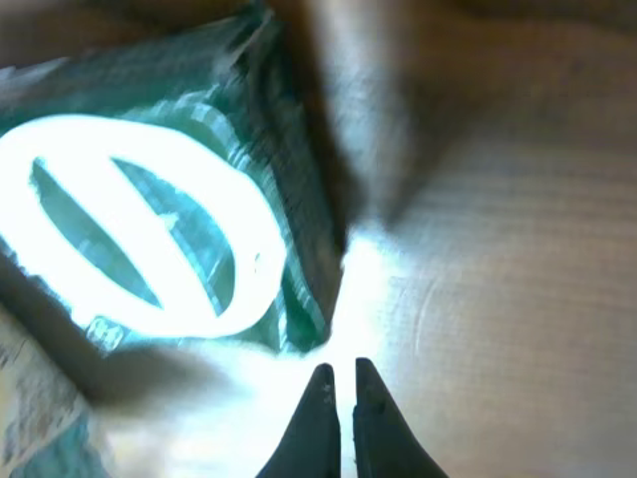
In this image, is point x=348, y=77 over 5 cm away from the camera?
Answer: yes
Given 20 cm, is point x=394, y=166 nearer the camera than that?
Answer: yes
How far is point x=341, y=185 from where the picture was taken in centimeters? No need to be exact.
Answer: about 10 cm
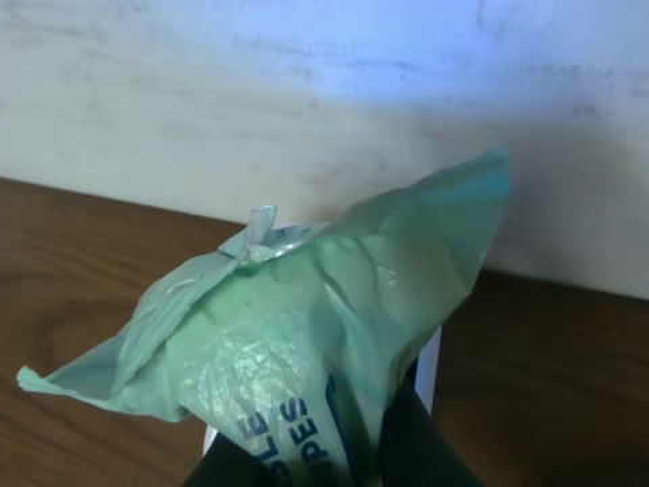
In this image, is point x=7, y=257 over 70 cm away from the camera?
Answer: no
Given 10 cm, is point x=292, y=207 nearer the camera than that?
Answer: no
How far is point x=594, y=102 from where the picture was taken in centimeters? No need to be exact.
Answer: about 16 cm
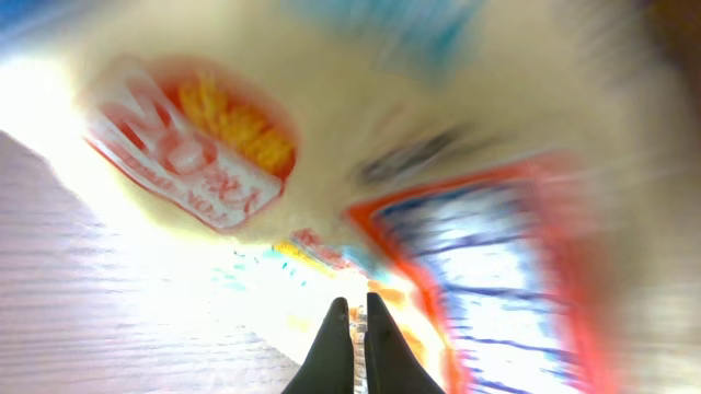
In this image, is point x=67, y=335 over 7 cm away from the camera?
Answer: yes
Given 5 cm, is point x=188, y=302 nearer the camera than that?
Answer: no
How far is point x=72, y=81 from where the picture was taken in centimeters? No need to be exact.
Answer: about 9 cm
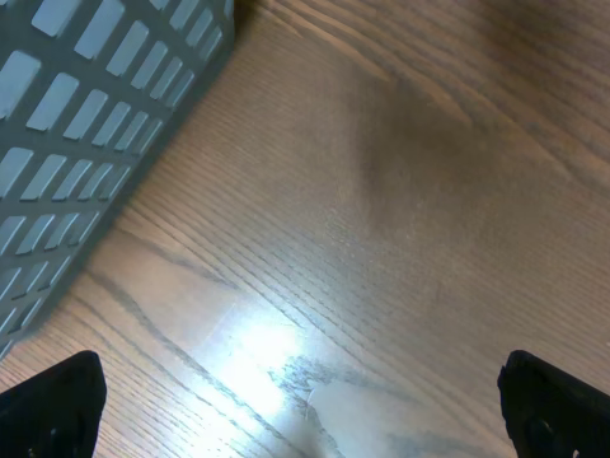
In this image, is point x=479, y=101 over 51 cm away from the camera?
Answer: no
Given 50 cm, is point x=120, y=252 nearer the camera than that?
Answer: yes
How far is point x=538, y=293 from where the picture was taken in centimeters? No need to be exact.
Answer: about 28 cm
